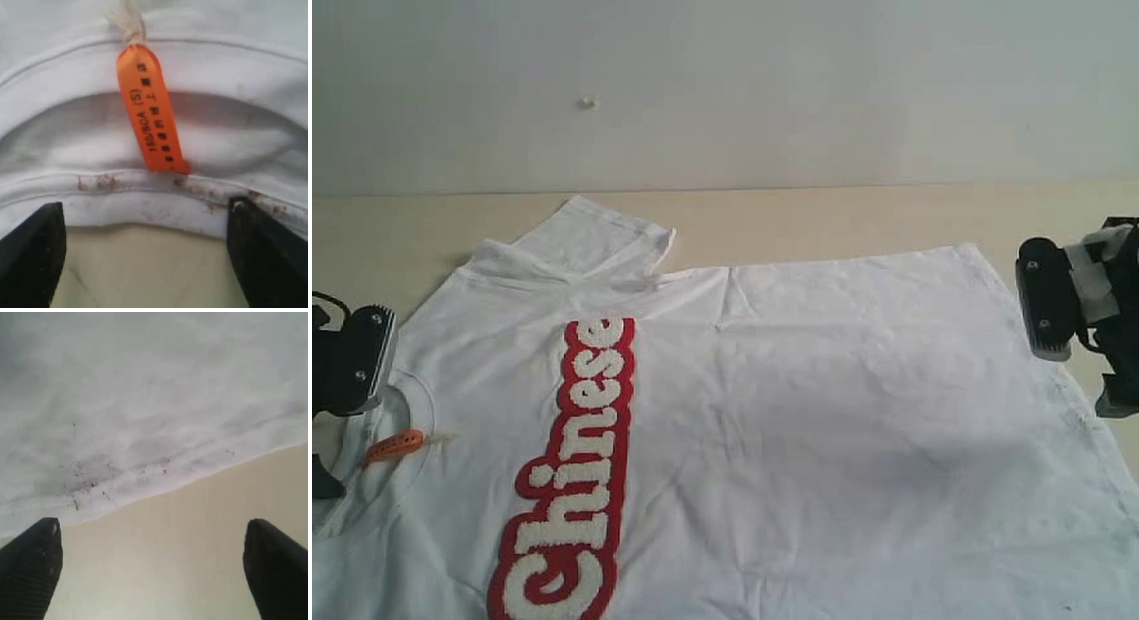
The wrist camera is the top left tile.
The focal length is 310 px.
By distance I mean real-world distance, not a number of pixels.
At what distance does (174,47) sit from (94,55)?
0.028 m

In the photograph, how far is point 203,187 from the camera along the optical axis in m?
0.123

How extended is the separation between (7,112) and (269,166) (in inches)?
3.90

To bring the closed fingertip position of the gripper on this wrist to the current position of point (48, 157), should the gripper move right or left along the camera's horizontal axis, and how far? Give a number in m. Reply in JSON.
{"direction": "left", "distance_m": 0.040}

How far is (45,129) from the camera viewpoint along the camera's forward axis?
0.398ft

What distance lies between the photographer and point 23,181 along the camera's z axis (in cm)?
13.0

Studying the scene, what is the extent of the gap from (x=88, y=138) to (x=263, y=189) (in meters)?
0.069

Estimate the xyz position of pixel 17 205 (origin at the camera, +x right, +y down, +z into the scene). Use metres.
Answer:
(-0.059, 0.022, 0.136)

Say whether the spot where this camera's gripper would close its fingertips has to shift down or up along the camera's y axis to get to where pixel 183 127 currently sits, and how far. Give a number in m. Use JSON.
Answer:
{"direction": "up", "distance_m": 0.036}

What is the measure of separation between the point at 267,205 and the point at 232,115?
0.036 m

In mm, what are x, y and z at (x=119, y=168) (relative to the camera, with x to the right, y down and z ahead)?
(-14, 6, 125)

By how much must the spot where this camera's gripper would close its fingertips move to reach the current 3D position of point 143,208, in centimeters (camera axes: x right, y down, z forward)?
(-0.1, -0.4, 0.9)

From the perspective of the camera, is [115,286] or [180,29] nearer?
[180,29]

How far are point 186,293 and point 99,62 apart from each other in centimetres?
10.3

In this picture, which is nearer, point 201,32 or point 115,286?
point 201,32

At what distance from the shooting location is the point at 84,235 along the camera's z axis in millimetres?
137

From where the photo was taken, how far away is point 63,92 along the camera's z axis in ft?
0.363

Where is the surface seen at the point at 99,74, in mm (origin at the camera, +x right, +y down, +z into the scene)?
(-19, -27, 107)

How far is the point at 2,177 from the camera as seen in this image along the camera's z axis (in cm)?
13.2

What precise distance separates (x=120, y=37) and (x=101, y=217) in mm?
72

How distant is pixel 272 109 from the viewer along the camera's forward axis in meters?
0.102

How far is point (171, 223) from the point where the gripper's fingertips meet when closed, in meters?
0.014

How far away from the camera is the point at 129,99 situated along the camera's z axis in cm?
10.3

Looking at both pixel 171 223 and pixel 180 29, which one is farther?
pixel 171 223

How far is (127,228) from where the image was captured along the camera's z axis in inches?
5.29
